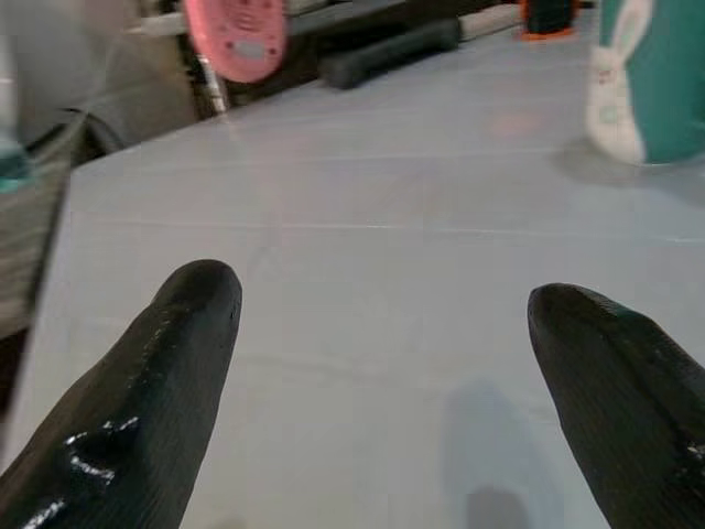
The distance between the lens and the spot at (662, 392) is 0.062 m.
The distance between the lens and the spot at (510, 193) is 0.278 m.
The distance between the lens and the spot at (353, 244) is 0.272 m.
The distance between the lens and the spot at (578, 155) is 0.296 m.
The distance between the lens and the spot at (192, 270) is 0.091 m.
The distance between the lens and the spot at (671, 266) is 0.198 m.
